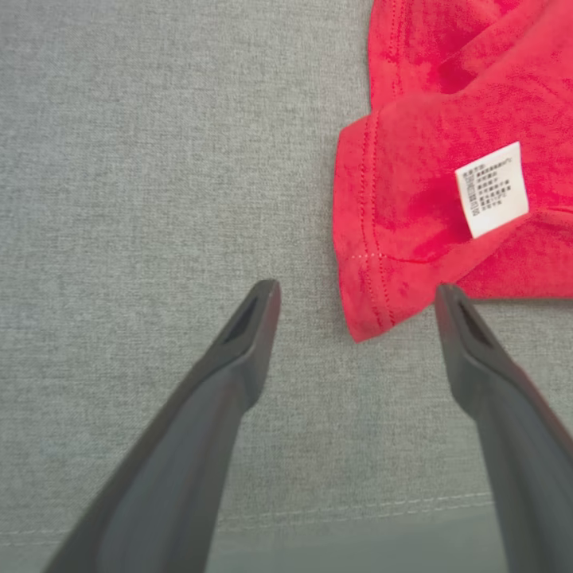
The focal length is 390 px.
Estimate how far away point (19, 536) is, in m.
0.149
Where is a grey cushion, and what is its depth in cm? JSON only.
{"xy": [85, 142], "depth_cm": 16.6}
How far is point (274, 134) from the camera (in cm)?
17.9
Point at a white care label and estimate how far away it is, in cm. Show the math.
Pixel: (492, 185)
Edge pixels: (462, 205), (522, 177)
Apparent size = √((522 - 462)² + (205 - 177)²) = 66 px
Real size ≈ 2.5 cm
Depth = focal length · real size / apparent size = 390 · 2.5 / 66 = 14.8 cm
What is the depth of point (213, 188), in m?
0.170
